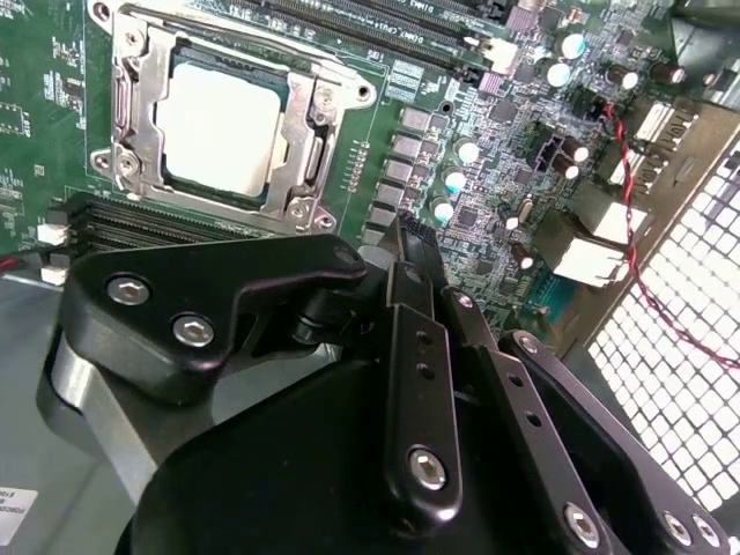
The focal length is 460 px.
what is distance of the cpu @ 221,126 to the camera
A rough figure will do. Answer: The depth of the cpu @ 221,126 is 17cm.
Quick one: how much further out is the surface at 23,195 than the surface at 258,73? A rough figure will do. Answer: Depth-wise, the surface at 23,195 exceeds the surface at 258,73 by 3cm.
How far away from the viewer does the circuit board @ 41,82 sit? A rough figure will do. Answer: From the lens, the circuit board @ 41,82 is about 17cm away.
